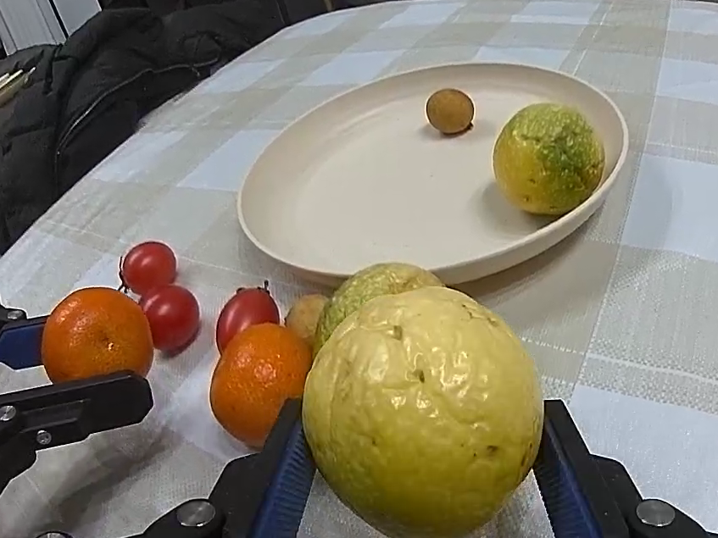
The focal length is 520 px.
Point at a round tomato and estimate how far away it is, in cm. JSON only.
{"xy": [152, 264], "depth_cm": 25.2}
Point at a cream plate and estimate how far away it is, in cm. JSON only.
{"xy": [359, 185], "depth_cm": 29.6}
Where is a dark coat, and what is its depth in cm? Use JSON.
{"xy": [124, 62], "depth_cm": 73.7}
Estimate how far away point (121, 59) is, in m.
0.73
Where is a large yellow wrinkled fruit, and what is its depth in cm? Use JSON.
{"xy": [425, 402], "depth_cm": 9.6}
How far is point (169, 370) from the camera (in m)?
0.22
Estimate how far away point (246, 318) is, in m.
0.20
